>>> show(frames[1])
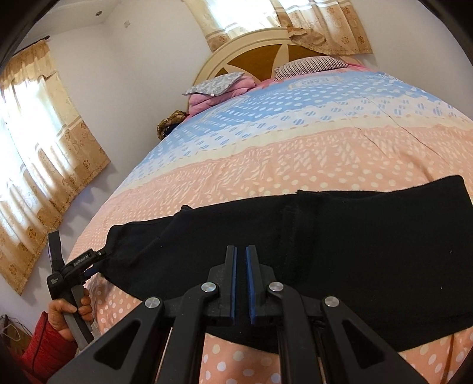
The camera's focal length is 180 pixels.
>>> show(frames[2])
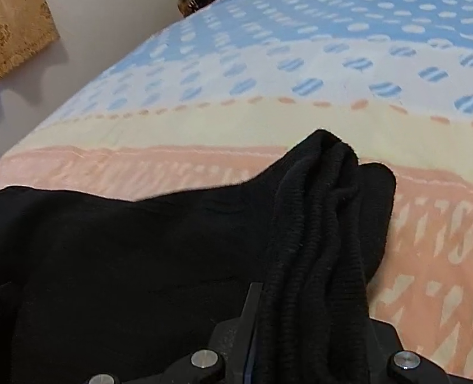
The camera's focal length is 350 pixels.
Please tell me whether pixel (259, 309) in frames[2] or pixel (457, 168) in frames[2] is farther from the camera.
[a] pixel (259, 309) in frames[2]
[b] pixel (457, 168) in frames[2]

[b] pixel (457, 168) in frames[2]

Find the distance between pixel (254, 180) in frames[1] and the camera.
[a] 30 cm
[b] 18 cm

[a] 30 cm

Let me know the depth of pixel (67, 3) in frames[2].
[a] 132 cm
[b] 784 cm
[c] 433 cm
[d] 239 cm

[a] 132 cm

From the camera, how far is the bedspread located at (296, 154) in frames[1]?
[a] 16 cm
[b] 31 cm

[b] 31 cm

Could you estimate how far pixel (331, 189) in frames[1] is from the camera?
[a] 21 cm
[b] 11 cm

[a] 21 cm

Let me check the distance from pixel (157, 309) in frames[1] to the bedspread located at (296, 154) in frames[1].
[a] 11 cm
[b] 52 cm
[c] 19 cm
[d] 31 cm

[d] 31 cm

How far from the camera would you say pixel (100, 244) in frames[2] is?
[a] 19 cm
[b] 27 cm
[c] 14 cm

[a] 19 cm

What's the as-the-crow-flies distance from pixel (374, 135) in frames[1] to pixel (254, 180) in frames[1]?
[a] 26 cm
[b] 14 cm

[a] 26 cm

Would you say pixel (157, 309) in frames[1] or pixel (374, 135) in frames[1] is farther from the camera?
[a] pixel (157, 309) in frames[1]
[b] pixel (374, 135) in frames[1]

[b] pixel (374, 135) in frames[1]

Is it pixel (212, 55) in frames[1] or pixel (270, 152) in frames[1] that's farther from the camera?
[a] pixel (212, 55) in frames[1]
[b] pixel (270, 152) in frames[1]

[a] pixel (212, 55) in frames[1]

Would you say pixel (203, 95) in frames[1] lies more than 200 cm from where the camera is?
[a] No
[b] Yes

[a] No

